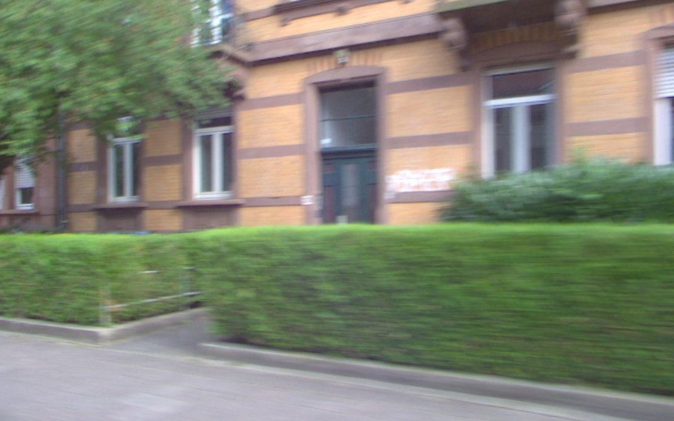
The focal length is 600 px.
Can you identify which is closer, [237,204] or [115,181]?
[237,204]

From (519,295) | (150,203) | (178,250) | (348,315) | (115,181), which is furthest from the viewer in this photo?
(115,181)

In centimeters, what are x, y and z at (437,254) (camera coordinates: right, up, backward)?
(80, -34, -486)

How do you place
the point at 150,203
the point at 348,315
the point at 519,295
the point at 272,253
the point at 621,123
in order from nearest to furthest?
1. the point at 519,295
2. the point at 348,315
3. the point at 272,253
4. the point at 621,123
5. the point at 150,203

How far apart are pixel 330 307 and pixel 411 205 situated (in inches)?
222

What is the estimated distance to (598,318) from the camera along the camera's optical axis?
4.34 metres

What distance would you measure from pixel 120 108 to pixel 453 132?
18.0 ft

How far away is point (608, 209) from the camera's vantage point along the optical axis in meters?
7.68

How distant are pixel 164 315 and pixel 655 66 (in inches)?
317

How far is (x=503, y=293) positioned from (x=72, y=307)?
513 centimetres

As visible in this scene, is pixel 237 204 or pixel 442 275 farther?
pixel 237 204

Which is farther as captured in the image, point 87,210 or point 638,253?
point 87,210

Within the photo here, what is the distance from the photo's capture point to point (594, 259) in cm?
436

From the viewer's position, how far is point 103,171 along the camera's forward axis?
13964 millimetres

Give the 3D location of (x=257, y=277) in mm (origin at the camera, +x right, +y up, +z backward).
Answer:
(-757, -607, -5680)

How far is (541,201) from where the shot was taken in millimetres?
8282

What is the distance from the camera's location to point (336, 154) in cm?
1157

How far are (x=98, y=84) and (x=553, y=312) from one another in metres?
6.03

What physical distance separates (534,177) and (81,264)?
6602 mm

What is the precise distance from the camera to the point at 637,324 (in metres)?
4.23

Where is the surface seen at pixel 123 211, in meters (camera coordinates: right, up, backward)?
(-4.94, -0.02, -13.65)

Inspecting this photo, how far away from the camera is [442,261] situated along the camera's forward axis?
4851 millimetres

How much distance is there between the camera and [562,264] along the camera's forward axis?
14.6 feet
